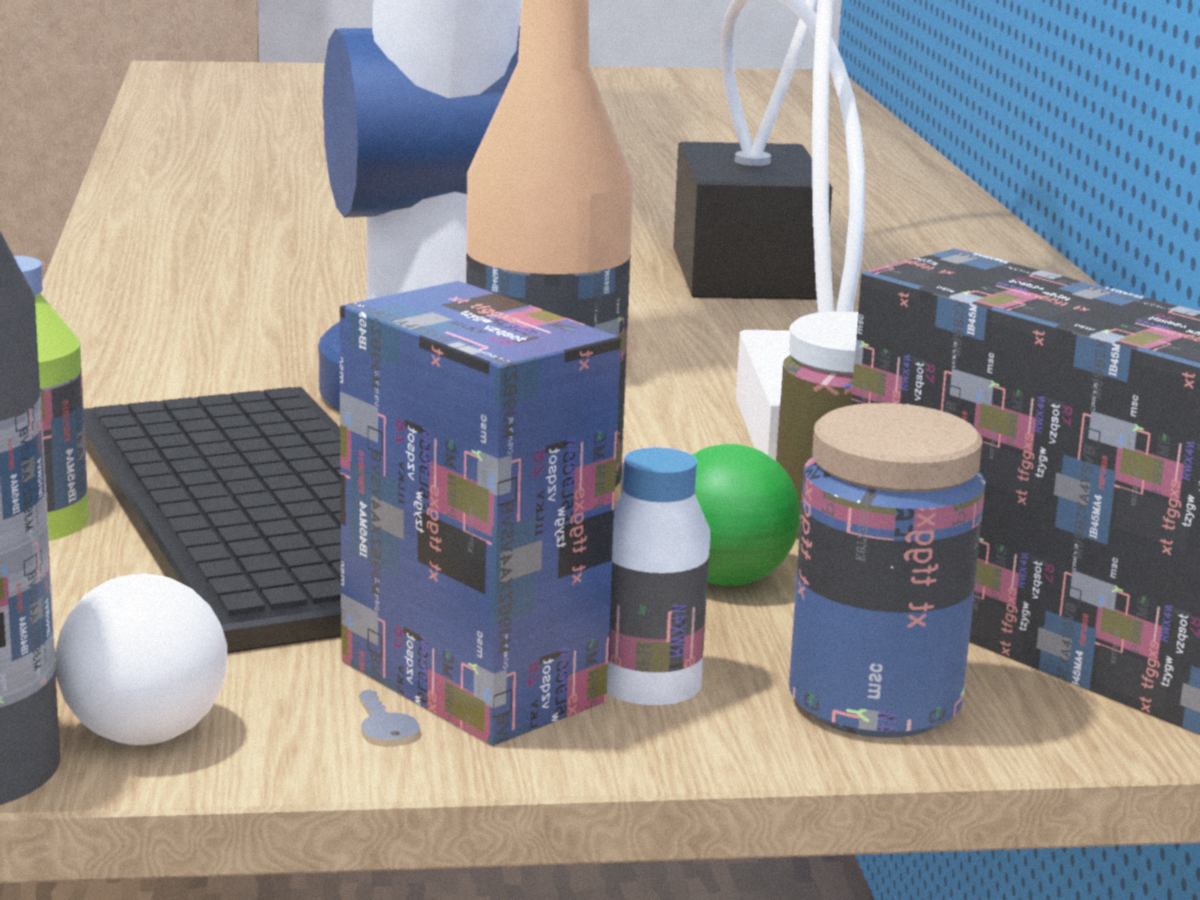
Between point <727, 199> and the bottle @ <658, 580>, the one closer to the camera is the bottle @ <658, 580>.
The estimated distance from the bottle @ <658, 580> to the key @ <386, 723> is 12.4cm.
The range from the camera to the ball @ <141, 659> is 84.0cm.
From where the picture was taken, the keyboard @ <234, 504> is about 107.3cm away.
